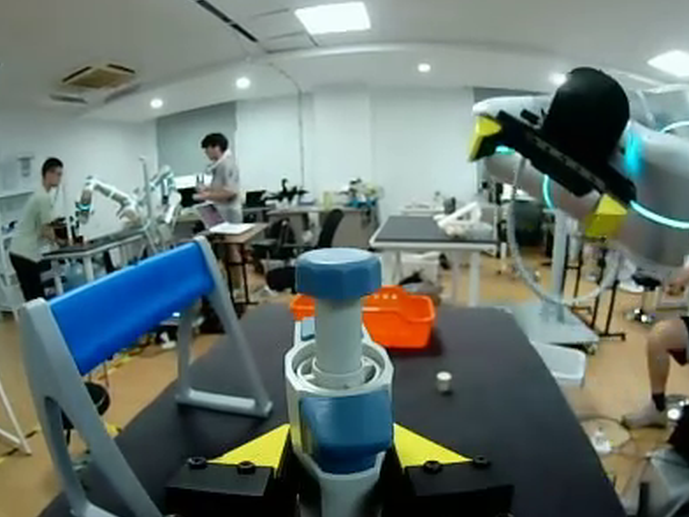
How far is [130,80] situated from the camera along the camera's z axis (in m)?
3.60

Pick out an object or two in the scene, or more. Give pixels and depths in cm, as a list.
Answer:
- pipette [340,431]: 7.7 cm

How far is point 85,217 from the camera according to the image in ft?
8.08

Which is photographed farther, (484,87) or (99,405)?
(484,87)

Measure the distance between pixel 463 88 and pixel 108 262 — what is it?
19.469 ft

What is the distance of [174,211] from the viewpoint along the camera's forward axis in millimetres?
3200

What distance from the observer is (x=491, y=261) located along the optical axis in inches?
185.78

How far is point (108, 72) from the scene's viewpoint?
315.4cm

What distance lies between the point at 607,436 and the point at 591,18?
129.61 inches

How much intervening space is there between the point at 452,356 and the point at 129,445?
59.5 cm

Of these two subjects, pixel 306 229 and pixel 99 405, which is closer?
pixel 99 405

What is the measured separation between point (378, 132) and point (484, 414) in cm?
533.3

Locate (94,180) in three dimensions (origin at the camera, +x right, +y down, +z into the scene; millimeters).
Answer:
(-1882, -634, 2327)

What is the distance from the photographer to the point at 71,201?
4.16m

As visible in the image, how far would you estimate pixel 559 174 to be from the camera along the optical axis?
0.27m

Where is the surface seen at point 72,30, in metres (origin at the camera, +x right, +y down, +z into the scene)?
(-2.167, -1.926, 2.002)

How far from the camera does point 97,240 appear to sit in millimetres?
3040
